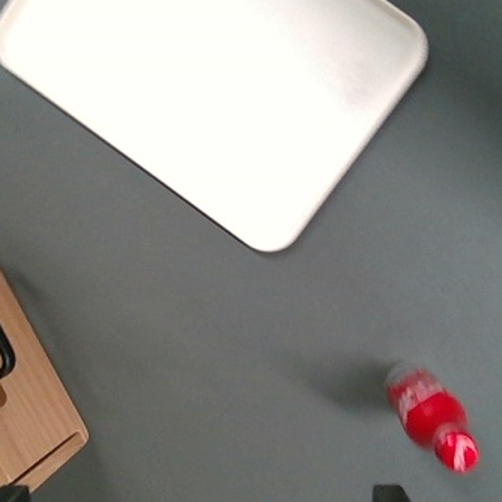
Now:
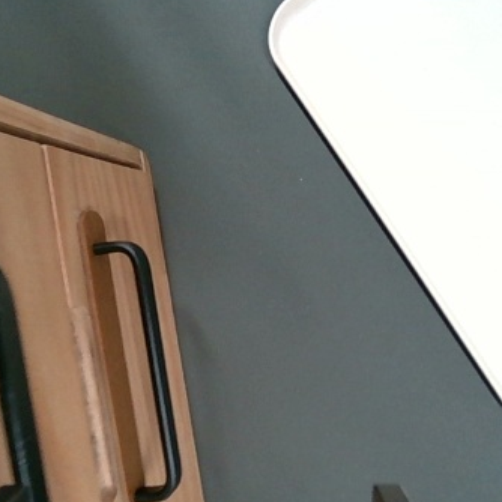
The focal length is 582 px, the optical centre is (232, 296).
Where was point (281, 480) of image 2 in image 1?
[124, 366]
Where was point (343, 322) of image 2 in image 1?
[122, 231]
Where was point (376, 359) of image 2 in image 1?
[154, 249]
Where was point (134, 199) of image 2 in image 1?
out of view
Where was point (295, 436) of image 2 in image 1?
[121, 329]
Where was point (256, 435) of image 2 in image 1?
[94, 340]
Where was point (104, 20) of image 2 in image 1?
out of view
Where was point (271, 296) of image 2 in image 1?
[66, 233]
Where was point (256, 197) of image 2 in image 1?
[30, 166]
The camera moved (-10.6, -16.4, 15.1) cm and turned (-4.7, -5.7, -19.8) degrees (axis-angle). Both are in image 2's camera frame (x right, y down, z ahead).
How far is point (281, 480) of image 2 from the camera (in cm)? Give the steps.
In image 1: (124, 366)
Lens distortion: small
Without the rotation = (124, 366) rotated by (4.7, 5.7, 19.8) degrees = (173, 288)
Parallax in y = 288 - 480 = -192 px
Pixels from centre = 288 - 296 = -8 px
Depth = (focal length · move down - pixels from centre · move ahead) / parallax = (582 · (-16.4) - (-8) · 15.1) / (-192) = (-9544.8 - (-120.8)) / (-192) = -9424 / (-192) = 49.1 cm
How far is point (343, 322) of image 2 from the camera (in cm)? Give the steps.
In image 1: (122, 231)
Lens distortion: small
Without the rotation = (122, 231) rotated by (4.7, 5.7, 19.8) degrees = (215, 160)
Parallax in y = 160 - 322 = -162 px
Pixels from centre = 160 - 296 = -136 px
Depth = (focal length · move down - pixels from centre · move ahead) / parallax = (582 · (-16.4) - (-136) · 15.1) / (-162) = (-9544.8 - (-2053.6)) / (-162) = -7491.2 / (-162) = 46.2 cm
